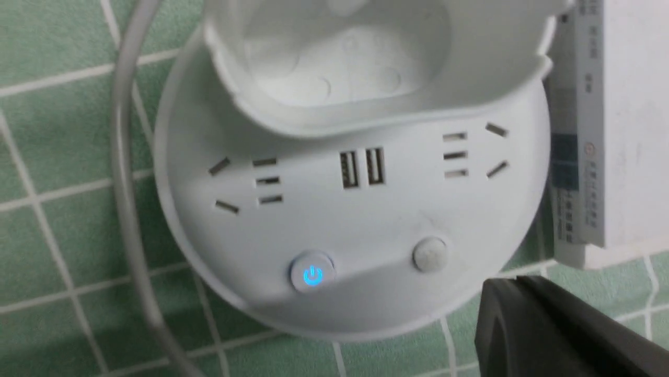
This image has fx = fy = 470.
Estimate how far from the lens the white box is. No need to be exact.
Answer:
15 centimetres.
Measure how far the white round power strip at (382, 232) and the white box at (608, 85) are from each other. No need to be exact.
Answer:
9 centimetres.
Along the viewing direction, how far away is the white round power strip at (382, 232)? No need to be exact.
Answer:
16 centimetres.
